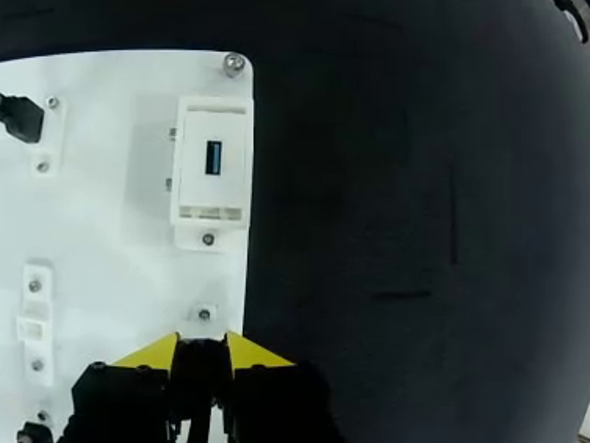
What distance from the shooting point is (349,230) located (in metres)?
0.156

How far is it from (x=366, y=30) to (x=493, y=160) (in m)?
0.113

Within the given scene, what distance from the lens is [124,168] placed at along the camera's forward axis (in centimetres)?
12.0

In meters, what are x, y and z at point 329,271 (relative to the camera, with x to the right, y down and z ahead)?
(0.016, 0.023, 0.153)

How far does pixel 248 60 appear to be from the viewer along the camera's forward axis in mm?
134

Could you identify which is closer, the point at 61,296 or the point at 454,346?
the point at 61,296

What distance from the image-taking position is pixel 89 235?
115mm

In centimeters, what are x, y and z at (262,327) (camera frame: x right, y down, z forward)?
(-1.3, 4.8, 14.3)

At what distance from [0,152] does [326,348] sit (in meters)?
0.182

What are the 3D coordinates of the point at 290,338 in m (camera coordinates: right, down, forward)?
(-0.001, 0.054, 0.146)

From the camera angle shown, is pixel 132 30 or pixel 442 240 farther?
pixel 442 240

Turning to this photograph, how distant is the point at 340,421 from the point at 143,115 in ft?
0.585

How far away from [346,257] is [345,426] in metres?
0.092

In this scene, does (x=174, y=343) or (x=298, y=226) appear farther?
(x=298, y=226)

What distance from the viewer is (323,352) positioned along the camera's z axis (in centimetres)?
15.0

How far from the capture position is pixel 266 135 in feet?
0.488

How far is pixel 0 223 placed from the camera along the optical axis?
0.341 ft

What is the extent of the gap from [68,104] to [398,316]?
0.190 meters

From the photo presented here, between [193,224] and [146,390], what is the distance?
59mm

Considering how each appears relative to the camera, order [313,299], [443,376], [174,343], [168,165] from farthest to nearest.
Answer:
1. [443,376]
2. [313,299]
3. [168,165]
4. [174,343]

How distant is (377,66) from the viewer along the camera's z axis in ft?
0.546

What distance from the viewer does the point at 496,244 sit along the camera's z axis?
0.607 ft

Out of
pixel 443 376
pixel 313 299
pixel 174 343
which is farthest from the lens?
pixel 443 376
